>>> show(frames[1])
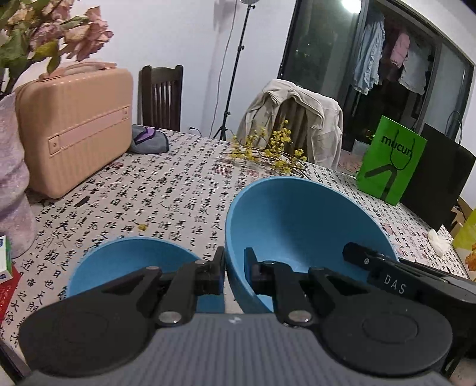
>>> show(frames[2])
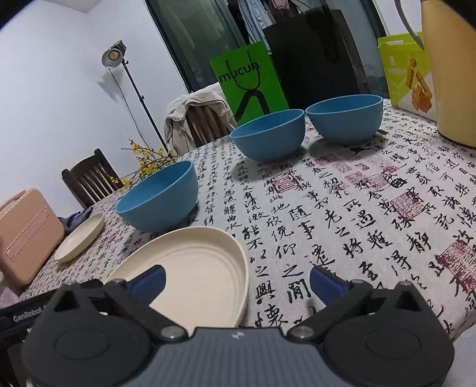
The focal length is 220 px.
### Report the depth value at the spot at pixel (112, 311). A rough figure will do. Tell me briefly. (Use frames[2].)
Around 7cm.

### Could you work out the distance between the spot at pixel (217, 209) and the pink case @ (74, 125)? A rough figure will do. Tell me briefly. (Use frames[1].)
~35cm

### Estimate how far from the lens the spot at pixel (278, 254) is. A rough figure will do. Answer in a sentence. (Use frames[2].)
I'd say 22cm.

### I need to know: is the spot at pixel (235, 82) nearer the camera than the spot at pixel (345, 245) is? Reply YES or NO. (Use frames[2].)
NO

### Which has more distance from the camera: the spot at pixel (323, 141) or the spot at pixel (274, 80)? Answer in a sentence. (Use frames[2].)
The farther one is the spot at pixel (274, 80).

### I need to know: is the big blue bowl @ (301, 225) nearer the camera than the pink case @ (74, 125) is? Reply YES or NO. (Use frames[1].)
YES

